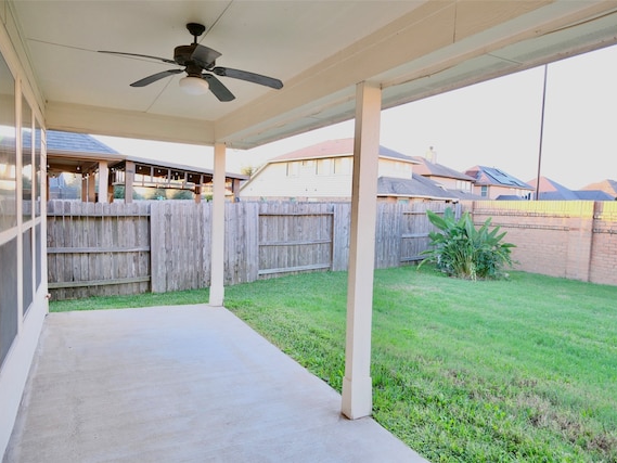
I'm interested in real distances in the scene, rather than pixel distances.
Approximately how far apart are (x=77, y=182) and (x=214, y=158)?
443 inches

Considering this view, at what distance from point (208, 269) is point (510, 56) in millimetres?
5981

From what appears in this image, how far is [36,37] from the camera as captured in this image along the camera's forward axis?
2.84 meters

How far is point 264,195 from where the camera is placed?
19954 mm

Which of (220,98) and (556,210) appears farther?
(556,210)

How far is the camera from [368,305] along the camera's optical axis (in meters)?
2.86

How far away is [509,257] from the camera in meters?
8.27

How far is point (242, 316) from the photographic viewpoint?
538cm

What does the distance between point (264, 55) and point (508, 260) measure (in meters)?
6.97

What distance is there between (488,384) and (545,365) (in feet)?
2.75

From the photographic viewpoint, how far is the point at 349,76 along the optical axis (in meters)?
2.78

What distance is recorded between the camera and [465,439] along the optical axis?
8.27ft

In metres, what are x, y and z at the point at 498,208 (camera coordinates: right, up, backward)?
(4.37, 0.52, -9.19)

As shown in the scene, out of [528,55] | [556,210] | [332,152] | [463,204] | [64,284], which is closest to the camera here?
[528,55]

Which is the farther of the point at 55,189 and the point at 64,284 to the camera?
the point at 55,189

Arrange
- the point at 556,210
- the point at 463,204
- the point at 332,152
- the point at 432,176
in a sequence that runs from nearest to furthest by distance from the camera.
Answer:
the point at 556,210
the point at 463,204
the point at 332,152
the point at 432,176

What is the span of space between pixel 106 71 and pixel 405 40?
2.63 metres

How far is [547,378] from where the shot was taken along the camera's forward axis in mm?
3465

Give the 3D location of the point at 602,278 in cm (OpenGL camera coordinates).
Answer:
(544, -86, -735)

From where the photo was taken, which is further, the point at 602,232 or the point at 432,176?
the point at 432,176

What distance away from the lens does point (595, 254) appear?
7406mm

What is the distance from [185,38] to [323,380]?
2.81m

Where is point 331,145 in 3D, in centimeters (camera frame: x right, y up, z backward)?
(96, 359, -1692)
